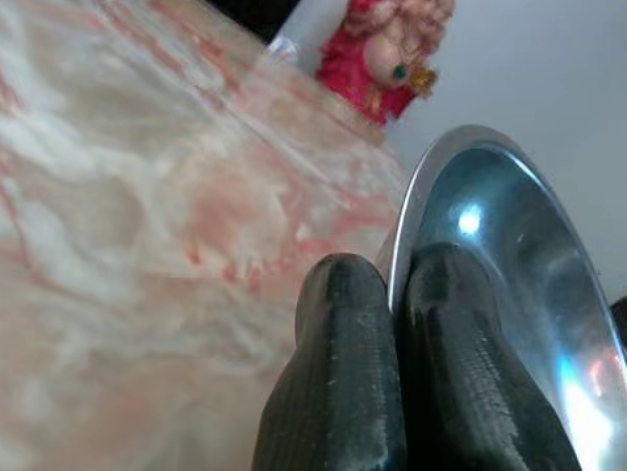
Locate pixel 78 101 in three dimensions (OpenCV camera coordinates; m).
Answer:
(-0.155, -0.088, 0.362)

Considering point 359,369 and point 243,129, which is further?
point 243,129

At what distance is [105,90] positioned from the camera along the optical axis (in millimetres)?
399

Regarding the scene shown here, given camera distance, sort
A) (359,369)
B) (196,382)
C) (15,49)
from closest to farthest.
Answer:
(359,369), (196,382), (15,49)

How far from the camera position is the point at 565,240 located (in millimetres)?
206

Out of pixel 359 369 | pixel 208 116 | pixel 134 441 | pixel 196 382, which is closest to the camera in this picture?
pixel 359 369

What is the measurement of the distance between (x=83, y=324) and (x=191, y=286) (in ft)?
0.23

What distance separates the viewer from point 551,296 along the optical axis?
0.696 feet

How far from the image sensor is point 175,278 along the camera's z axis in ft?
0.93

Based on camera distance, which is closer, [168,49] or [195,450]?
[195,450]

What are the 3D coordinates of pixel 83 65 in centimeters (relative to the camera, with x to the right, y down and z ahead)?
(-17.0, -12.6, 40.8)

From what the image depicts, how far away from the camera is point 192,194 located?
1.193 ft

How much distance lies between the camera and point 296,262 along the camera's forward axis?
1.248 ft

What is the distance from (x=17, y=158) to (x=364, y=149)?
23.62 inches

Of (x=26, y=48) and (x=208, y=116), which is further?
(x=208, y=116)

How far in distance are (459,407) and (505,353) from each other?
12mm

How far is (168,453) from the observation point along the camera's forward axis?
0.20 metres

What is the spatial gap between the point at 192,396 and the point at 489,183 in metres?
0.15

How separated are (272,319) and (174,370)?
0.279ft

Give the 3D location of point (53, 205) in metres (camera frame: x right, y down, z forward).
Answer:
(-0.127, -0.014, 0.268)

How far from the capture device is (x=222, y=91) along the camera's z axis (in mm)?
573

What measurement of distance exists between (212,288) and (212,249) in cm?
3.7

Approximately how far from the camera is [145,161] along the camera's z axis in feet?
1.17
